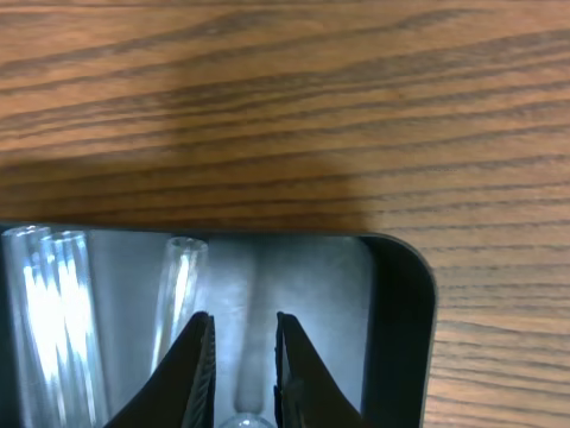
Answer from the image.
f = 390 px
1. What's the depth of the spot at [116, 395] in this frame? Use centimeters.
17.9
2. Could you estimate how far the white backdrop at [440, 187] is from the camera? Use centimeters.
white backdrop not visible
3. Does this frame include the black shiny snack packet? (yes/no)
no
